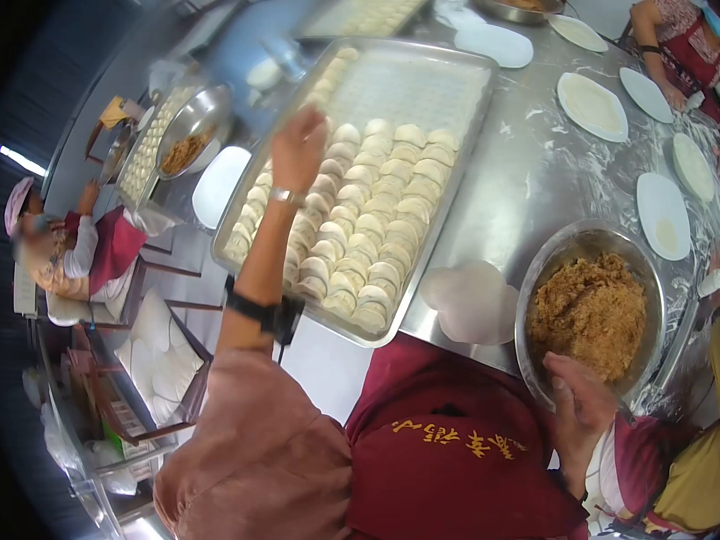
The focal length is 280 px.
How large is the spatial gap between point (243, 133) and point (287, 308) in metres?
0.468

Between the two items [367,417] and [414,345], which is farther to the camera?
[414,345]

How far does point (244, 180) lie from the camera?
1.637 ft

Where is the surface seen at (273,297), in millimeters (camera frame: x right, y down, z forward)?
(-101, 32, 314)

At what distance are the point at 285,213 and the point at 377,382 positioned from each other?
1.123 feet

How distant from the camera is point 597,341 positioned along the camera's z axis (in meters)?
0.249

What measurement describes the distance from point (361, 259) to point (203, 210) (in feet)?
1.353

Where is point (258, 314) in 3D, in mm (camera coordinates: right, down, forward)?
(-115, 50, 297)

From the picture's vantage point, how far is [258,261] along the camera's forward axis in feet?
0.976

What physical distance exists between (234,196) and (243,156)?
141mm

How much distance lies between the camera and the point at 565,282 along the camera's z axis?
317mm

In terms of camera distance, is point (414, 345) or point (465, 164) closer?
point (465, 164)

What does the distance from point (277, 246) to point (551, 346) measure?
0.401 metres

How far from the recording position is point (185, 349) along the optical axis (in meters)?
0.711

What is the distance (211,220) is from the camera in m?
0.562

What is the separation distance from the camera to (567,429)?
180 millimetres

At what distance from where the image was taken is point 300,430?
0.669 feet

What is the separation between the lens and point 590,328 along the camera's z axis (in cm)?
25.6

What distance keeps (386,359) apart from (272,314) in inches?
10.31

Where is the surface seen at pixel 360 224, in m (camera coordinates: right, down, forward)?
(0.000, -0.074, 0.445)
